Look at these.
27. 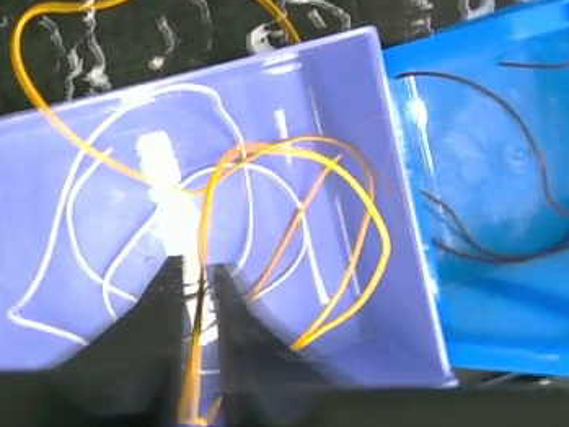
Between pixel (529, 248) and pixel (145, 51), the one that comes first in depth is pixel (145, 51).
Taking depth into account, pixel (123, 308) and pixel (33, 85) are 0.226 m apart.
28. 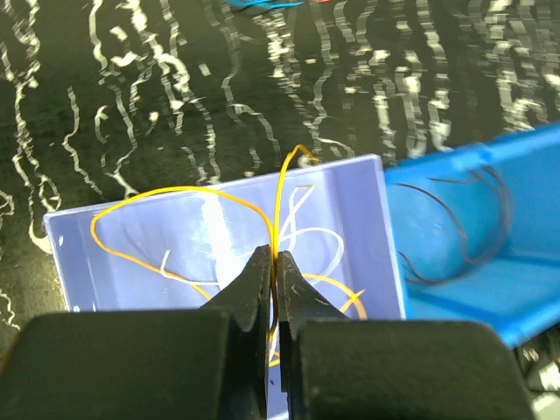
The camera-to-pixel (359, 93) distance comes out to 0.343 m.
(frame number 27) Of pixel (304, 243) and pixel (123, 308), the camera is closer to pixel (123, 308).
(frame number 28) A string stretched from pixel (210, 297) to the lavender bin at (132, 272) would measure 0.200 m.
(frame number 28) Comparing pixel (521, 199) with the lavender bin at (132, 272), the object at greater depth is pixel (521, 199).
